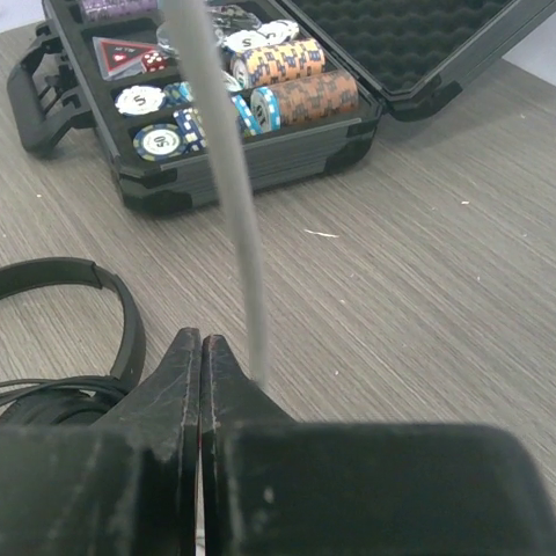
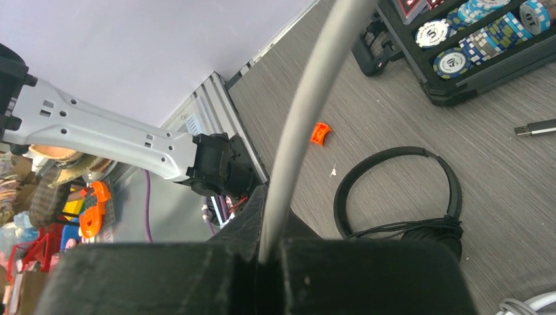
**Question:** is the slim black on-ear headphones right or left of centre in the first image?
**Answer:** left

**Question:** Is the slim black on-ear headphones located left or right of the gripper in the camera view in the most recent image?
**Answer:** right

